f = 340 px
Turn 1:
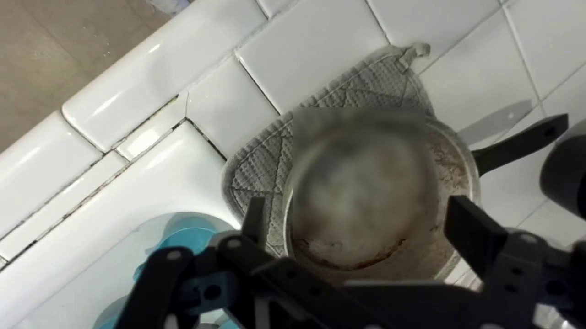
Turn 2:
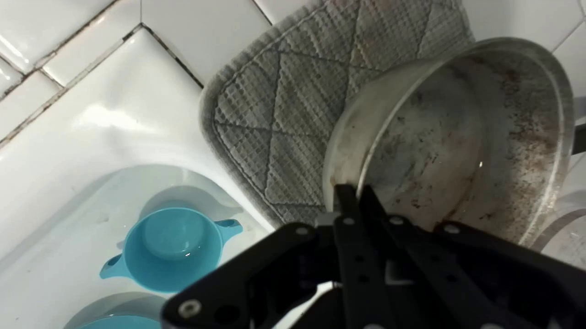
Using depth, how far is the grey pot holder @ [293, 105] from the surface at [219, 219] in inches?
8.1
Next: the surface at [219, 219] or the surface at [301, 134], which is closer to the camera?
surface at [301, 134]
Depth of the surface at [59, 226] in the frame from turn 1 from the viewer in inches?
9.7
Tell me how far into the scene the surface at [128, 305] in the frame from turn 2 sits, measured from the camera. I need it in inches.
14.5
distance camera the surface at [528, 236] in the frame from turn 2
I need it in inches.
8.3
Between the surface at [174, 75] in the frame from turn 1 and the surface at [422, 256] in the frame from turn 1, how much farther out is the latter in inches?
2.5
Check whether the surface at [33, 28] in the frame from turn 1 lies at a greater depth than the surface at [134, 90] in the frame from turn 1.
Yes.
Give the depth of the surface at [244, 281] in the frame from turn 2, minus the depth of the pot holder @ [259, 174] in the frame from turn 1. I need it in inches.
-6.8
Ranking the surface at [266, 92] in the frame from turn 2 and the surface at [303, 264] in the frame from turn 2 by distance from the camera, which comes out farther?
surface at [266, 92] in the frame from turn 2
